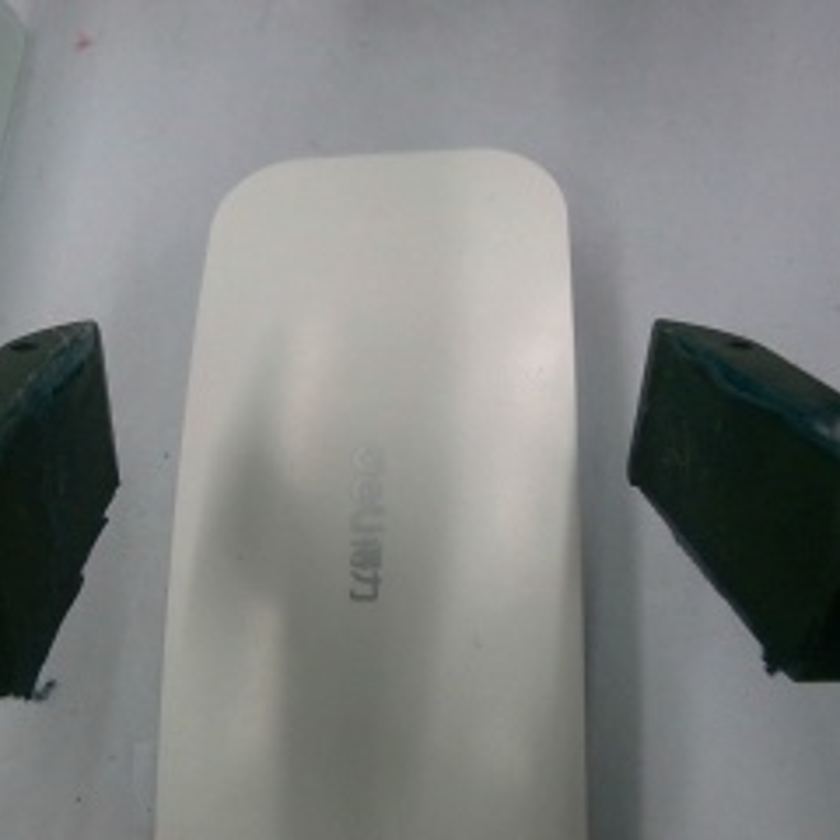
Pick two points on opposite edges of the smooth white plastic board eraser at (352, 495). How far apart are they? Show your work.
Physical size ≈ 6.0 cm
Edge pixels: (180, 495), (575, 495)
Size in pixels = 575 − 180 = 395 px
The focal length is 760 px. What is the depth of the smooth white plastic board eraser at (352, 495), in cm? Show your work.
Distance from the camera = focal length × physical size ÷ size in pixels = 760 × 6.0 ÷ 395 = 11.5 cm
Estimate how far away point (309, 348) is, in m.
0.122
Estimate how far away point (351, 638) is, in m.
0.107
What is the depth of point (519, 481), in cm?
11.0
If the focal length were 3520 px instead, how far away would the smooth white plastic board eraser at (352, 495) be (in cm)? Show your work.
Distance from the camera = focal length × physical size ÷ size in pixels = 3520 × 6.0 ÷ 395 = 53.5 cm
